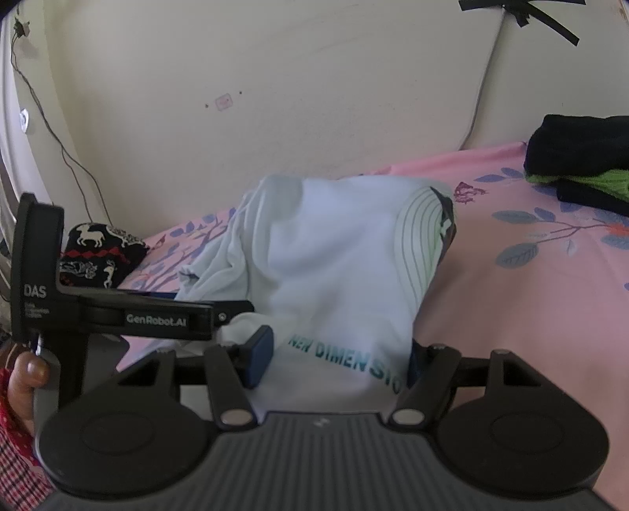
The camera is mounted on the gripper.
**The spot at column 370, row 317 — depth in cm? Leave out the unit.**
13.5

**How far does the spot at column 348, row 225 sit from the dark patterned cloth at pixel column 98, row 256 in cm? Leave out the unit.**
54.9

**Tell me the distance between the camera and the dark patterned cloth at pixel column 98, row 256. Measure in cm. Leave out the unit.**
46.5

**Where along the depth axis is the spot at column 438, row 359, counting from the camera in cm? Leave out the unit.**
8.3

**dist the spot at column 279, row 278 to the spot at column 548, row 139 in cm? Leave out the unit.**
28.6

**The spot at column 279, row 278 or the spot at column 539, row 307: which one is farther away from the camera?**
spot at column 279, row 278

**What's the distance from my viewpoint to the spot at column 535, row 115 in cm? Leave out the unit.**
31.2

